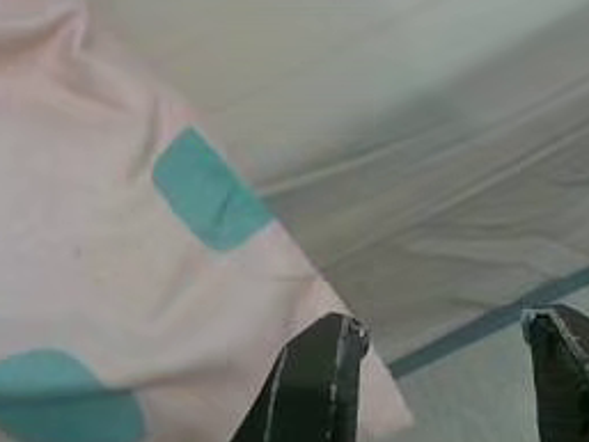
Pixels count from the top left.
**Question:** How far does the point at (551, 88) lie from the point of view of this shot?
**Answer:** 11.4 inches

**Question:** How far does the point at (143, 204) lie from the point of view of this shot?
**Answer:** 8.4 inches

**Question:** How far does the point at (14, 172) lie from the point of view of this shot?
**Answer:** 8.2 inches

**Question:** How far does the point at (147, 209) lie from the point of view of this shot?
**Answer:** 8.4 inches

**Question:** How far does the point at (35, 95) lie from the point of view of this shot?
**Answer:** 8.5 inches

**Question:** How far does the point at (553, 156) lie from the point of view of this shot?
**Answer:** 12.8 inches

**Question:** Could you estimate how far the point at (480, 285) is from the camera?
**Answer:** 17.1 inches

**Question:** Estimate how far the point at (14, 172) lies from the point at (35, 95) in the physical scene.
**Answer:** 0.8 inches

